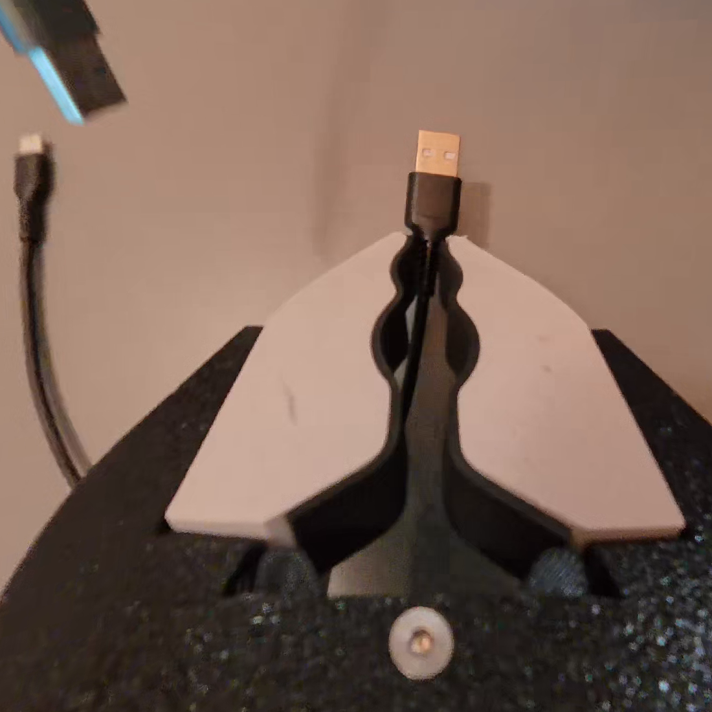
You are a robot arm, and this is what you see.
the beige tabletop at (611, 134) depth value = 6.2 inches
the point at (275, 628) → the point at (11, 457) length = 6.3 inches
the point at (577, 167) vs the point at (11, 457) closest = the point at (577, 167)
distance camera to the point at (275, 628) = 2.2 inches
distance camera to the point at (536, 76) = 6.4 inches
